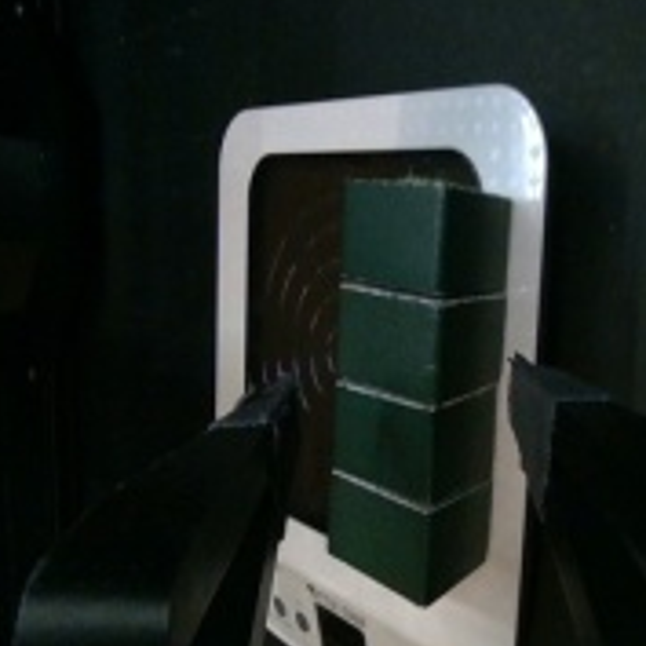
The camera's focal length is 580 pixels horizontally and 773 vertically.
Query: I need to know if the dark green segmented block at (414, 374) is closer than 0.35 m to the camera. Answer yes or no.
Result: yes
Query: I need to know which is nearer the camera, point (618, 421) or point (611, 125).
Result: point (618, 421)
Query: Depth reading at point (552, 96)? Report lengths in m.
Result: about 0.189 m
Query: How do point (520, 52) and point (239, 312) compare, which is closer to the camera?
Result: point (520, 52)
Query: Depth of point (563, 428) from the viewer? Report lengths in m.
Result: about 0.109 m
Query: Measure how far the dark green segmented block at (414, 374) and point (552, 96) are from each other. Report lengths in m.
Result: about 0.093 m
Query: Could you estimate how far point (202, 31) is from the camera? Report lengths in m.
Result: about 0.327 m
